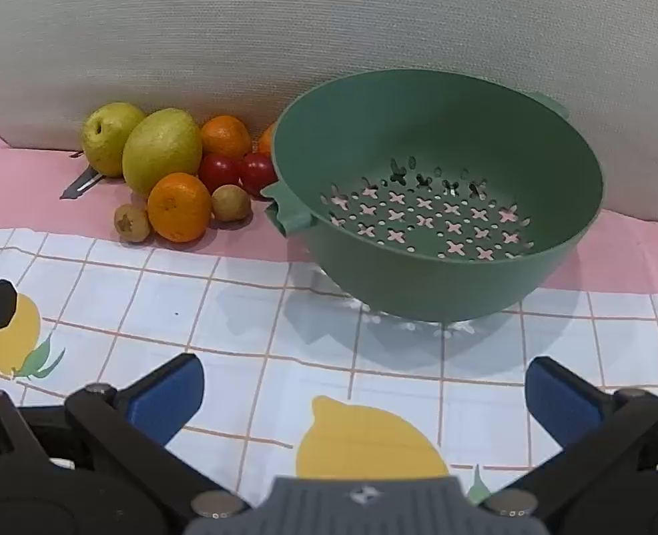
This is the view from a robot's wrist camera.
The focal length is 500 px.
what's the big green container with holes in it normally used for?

It's normally used for draining water from washed or cooked food.

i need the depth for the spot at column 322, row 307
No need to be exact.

28 cm

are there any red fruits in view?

yes, red ones on the left

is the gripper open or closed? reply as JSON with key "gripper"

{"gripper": "open"}

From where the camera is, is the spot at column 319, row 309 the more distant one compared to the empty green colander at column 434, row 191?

No

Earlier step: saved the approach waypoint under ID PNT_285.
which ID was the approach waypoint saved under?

The approach waypoint was saved under PNT_285.

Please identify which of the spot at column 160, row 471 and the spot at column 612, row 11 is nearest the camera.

The spot at column 160, row 471

